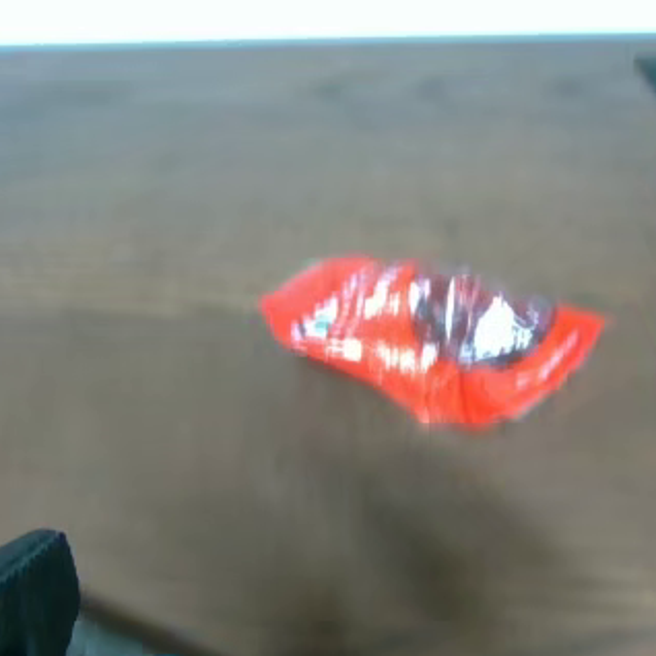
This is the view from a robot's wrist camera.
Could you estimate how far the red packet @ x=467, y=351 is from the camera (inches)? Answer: Roughly 13 inches.
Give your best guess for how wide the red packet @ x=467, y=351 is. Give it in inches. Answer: Roughly 3 inches.
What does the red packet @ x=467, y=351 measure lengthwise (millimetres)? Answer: Roughly 148 millimetres.
